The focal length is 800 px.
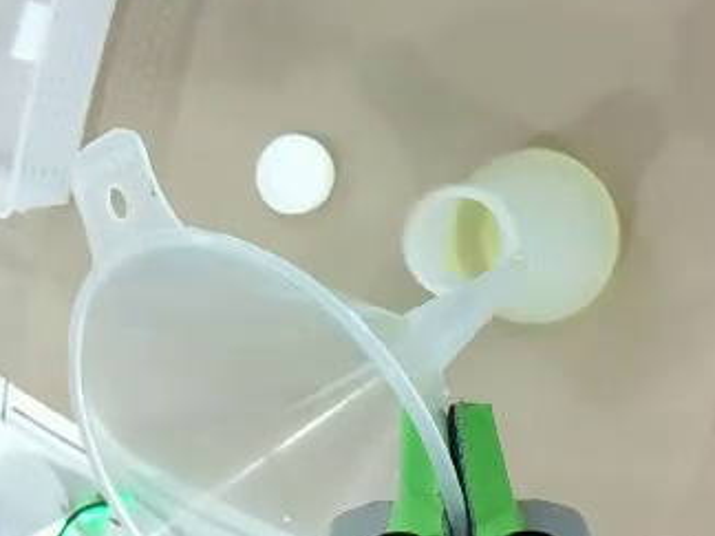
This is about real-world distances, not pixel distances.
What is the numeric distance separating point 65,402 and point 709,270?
51.0cm

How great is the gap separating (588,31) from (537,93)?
0.163ft

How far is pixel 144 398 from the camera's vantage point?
0.607 ft

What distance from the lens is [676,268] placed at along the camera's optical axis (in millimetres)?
441

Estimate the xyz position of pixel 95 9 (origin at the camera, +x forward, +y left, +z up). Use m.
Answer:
(0.582, 0.208, 0.200)

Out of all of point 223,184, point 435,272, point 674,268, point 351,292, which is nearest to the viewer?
point 435,272

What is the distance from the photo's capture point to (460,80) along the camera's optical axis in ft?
1.606

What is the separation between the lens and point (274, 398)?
0.183 m

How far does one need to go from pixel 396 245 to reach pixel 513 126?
0.107 metres

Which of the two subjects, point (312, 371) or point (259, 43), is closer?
point (312, 371)

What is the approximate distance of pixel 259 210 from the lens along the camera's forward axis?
1.816ft

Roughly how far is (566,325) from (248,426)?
0.321 metres

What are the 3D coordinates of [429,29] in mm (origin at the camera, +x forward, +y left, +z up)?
(496, -45, 153)

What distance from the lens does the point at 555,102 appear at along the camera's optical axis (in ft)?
1.528

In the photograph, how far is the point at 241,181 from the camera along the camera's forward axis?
21.95 inches

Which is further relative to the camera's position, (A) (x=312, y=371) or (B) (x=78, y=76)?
(B) (x=78, y=76)

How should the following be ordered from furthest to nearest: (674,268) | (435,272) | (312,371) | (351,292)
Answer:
(351,292), (674,268), (435,272), (312,371)

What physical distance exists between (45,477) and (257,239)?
45.3cm

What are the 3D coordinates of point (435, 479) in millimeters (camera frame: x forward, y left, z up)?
(124, -12, -34)

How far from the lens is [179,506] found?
187mm

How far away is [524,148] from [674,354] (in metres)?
0.153

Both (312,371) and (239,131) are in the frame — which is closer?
(312,371)

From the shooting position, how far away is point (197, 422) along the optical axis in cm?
18.6
